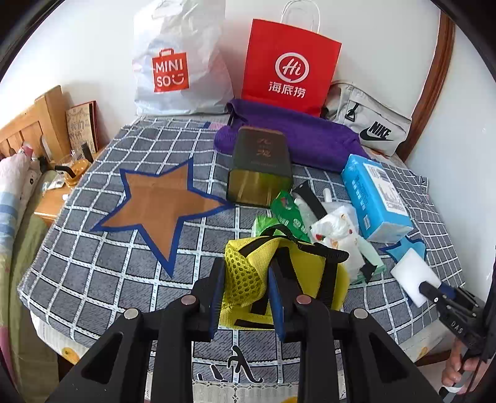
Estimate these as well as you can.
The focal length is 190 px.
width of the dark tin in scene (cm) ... 7.5
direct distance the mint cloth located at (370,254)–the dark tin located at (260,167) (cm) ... 19.4
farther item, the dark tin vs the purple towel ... purple towel
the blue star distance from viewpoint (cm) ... 25.3
